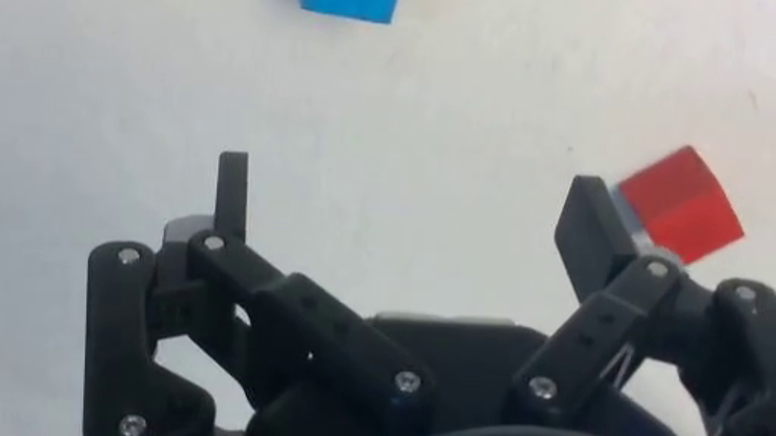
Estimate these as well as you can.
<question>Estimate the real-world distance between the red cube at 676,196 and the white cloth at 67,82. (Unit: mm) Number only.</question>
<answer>380</answer>
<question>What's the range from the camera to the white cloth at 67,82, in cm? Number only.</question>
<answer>55.6</answer>
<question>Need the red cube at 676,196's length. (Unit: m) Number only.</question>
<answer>0.068</answer>
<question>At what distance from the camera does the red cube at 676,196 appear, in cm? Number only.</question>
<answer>57.8</answer>
